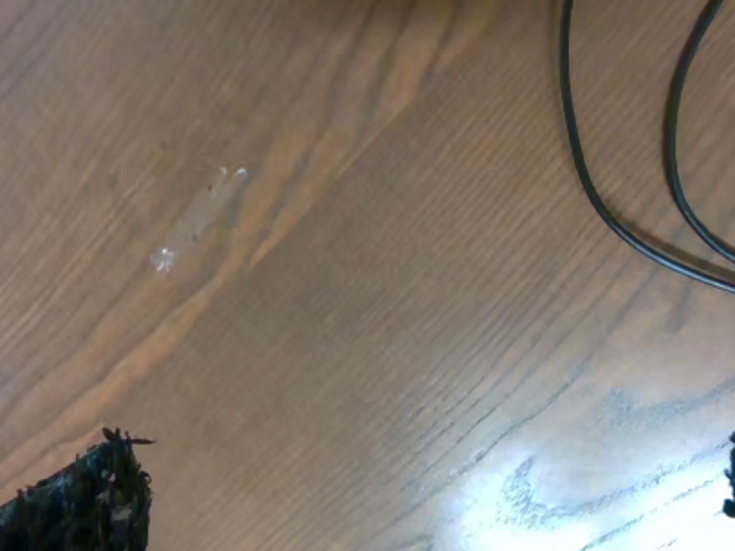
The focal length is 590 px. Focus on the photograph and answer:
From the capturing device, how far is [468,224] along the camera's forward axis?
1.009ft

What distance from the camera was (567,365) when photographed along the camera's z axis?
298 mm

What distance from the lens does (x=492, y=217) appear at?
0.304 metres

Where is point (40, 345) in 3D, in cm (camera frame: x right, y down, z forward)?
(-20.7, 4.5, 39.3)

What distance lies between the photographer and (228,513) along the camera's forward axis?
364mm

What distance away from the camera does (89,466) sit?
0.288 feet

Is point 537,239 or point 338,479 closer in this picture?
point 537,239

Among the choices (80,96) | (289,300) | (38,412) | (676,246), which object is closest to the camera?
(676,246)

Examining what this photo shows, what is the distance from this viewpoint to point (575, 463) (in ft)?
0.989

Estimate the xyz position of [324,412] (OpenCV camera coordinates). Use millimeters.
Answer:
(-24, 78, 340)

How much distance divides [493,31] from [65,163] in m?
0.270

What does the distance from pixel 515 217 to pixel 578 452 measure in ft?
0.418

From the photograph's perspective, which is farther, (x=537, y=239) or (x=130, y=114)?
(x=130, y=114)

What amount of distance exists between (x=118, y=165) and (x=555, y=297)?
268mm

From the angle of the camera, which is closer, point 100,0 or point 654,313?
point 654,313

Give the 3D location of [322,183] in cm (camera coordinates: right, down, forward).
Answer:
(-2.4, -5.1, 32.9)

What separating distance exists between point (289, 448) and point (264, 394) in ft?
0.114

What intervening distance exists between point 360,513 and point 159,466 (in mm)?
130

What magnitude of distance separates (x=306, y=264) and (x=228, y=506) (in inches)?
6.13

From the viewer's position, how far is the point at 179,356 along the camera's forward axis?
36.4cm

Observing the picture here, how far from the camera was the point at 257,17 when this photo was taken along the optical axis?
0.332 m

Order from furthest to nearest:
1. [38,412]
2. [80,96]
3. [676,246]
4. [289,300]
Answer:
1. [38,412]
2. [80,96]
3. [289,300]
4. [676,246]

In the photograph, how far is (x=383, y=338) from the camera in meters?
0.326
